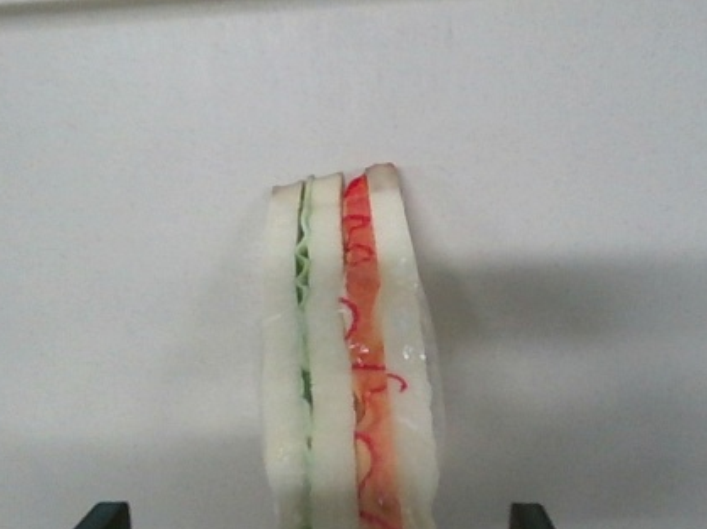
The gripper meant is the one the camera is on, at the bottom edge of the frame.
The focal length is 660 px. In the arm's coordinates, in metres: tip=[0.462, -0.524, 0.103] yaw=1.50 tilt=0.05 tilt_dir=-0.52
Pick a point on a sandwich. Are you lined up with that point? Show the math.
Sandwich: pixel (345, 416)
Where the gripper would land: (329, 495)
Error right in the picture ≈ 0.004 m
Error up in the picture ≈ 0.017 m
Picture right, in the arm's axes = (cos(yaw), sin(yaw)) = (cos(1.50), sin(1.50)) = (0.071, 0.997)
Picture up, in the arm's axes = (-sin(yaw), cos(yaw)) = (-0.997, 0.071)
Move = error right × picture right + error up × picture up = 0.004 × (0.071, 0.997) + 0.017 × (-0.997, 0.071) = (-0.017, 0.005) m
Target = tip + move = (0.462, -0.524) + (-0.017, 0.005) = (0.445, -0.519) m
Distance to move = √((-0.017)² + 0.005²) = 0.018 m
Lined up (within 0.02 m)? 0.018 < 0.02, so yes
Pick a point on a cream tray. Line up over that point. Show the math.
Cream tray: pixel (641, 229)
Where the gripper would land: (329, 495)
Error right in the picture ≈ 0.111 m
Error up in the picture ≈ 0.061 m
Picture right, in the arm's axes = (cos(yaw), sin(yaw)) = (cos(1.50), sin(1.50)) = (0.071, 0.997)
Picture up, in the arm's axes = (-sin(yaw), cos(yaw)) = (-0.997, 0.071)
Move = error right × picture right + error up × picture up = 0.111 × (0.071, 0.997) + 0.061 × (-0.997, 0.071) = (-0.053, 0.115) m
Target = tip + move = (0.462, -0.524) + (-0.053, 0.115) = (0.409, -0.409) m
Distance to move = √((-0.053)² + 0.115²) = 0.127 m
Lined up to begin with (within 0.02 m)? 0.127 ≥ 0.02, so no
